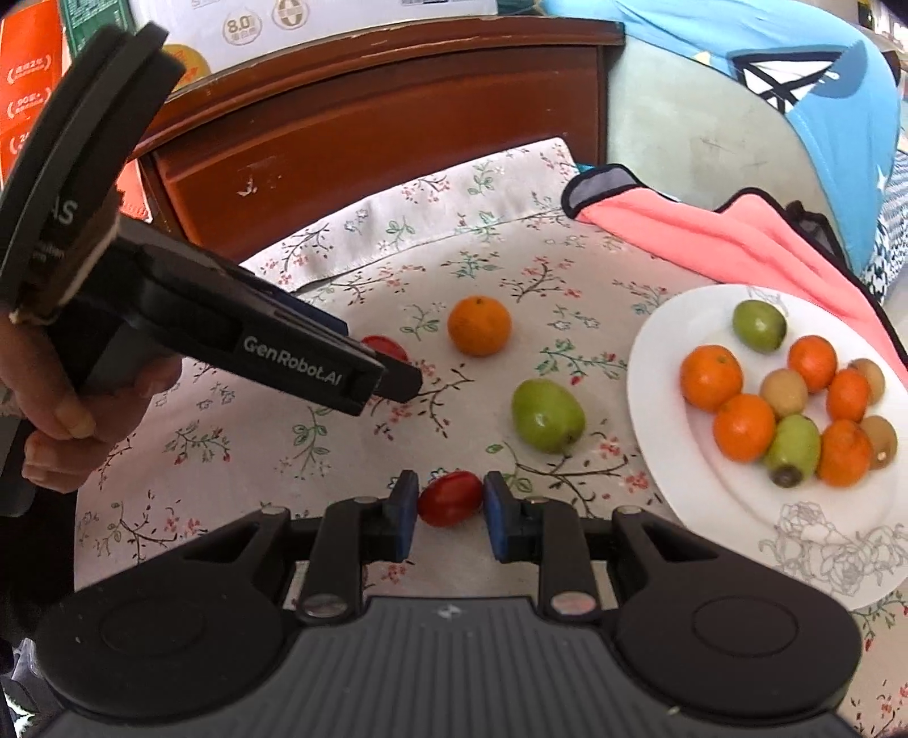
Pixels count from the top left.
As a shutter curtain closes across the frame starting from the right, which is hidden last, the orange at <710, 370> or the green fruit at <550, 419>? the green fruit
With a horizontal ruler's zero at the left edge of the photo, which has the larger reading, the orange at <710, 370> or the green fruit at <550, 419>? the orange
